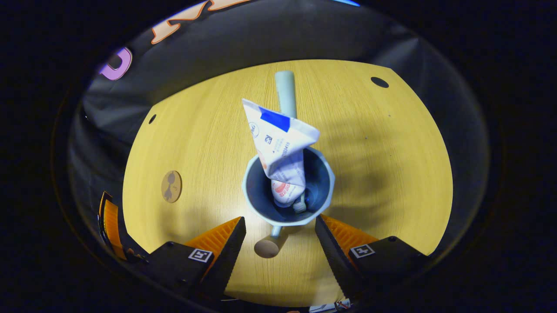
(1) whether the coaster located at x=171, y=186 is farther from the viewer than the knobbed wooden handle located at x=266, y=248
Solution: Yes.
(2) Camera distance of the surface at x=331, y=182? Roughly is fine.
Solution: About 104 mm.
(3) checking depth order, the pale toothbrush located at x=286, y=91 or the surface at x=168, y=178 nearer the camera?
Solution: The pale toothbrush located at x=286, y=91.
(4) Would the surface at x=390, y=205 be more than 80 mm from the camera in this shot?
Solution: Yes.
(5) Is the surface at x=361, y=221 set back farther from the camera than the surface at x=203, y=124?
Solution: No.
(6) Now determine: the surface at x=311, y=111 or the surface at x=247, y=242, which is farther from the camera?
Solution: The surface at x=311, y=111.
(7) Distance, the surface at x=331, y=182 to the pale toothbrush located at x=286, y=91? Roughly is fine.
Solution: About 86 mm.
